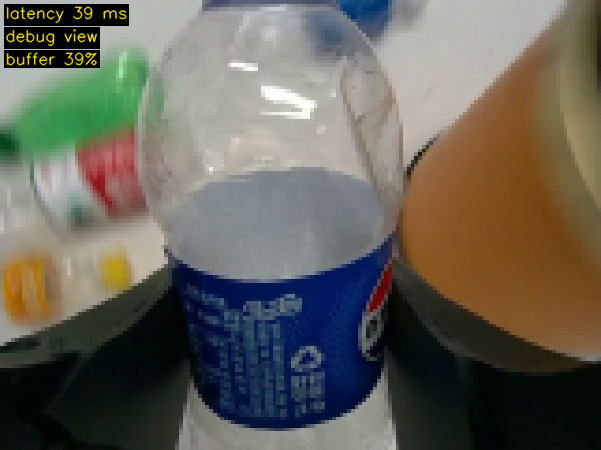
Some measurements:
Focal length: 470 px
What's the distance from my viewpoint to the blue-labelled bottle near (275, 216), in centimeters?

Roughly 9.2 centimetres.

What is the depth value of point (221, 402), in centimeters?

It's roughly 11.0 centimetres from the lens.

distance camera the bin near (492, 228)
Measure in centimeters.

Estimated at 27.2 centimetres.

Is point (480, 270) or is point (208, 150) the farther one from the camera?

Point (480, 270) is farther.

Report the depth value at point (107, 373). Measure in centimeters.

7.9 centimetres or so.

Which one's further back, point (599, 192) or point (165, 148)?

Point (599, 192) is further away.

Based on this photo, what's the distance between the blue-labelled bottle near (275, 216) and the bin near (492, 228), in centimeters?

Straight line: 21.4 centimetres.

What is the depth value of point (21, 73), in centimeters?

It's about 46.7 centimetres away.

